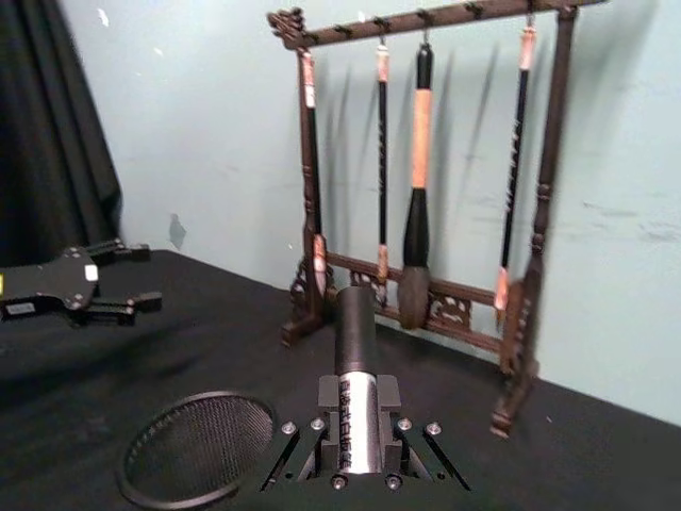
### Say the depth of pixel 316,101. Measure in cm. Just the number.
51.1

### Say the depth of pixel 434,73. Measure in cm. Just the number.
40.5

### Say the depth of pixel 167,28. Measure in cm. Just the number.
67.3

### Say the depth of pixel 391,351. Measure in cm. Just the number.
48.1

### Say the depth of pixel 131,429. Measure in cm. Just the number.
37.6

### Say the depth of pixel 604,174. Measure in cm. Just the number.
33.7

